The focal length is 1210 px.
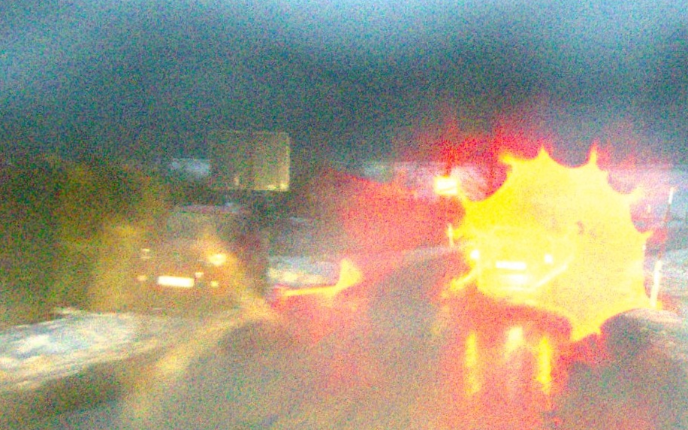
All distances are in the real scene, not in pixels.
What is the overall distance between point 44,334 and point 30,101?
47.0 meters

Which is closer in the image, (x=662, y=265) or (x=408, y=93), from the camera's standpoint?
(x=662, y=265)

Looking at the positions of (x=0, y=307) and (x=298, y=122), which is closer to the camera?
(x=0, y=307)

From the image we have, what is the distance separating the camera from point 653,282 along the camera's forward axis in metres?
23.4

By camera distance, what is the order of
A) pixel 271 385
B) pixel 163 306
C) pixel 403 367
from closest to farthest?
pixel 271 385 → pixel 403 367 → pixel 163 306

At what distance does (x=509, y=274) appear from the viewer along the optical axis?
802 inches

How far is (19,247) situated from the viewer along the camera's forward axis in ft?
51.5

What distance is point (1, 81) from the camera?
192 ft

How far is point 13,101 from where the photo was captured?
60.1 metres

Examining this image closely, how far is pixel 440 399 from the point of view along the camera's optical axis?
34.6ft

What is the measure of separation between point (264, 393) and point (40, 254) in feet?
22.1

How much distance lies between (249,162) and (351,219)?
111ft

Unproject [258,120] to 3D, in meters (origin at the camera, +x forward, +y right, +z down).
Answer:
(28.01, -1.92, -2.04)

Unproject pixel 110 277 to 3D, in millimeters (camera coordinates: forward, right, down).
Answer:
(19096, -3570, 921)

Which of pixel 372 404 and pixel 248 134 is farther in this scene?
pixel 248 134

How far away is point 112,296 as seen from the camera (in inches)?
776

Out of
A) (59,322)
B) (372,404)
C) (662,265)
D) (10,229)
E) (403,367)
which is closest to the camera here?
(372,404)

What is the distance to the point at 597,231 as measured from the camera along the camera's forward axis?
23.7 meters

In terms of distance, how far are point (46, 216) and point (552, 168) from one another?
60.2m

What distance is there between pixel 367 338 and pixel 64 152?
252 inches

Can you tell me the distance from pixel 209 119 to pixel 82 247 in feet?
34.2

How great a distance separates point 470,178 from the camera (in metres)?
48.7

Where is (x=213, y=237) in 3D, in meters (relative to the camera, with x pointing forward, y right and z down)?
(19.58, -2.06, 0.34)
